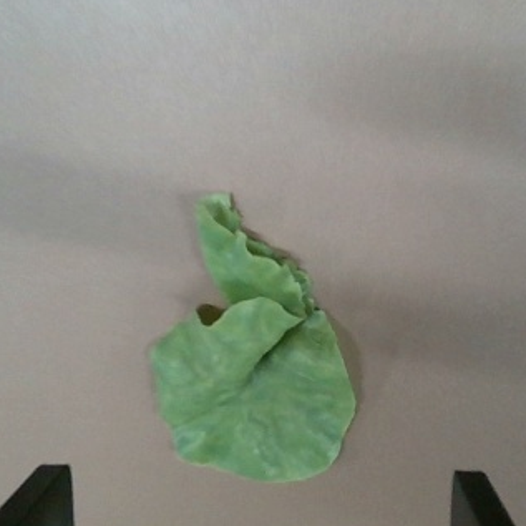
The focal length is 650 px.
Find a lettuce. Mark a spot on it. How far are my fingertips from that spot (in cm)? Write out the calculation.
Where the fingertips would meet: pixel (263, 502), depth ≈ 16.4 cm
Lettuce: pixel (254, 385), depth ≈ 31.1 cm
Forward = object depth − fingertip depth = 31.1 − 16.4 = 14.7 cm
Right of the fingertips ≈ -1.3 cm
Down from the fingertips ≈ -0.1 cm
Straight-line distance = √(forward² + right² + down²) = √(14.7² + (-1.3)² + (-0.1)²) = 14.8 cm
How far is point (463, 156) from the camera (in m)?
0.273
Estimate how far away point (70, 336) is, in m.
0.319
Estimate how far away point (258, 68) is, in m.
0.268
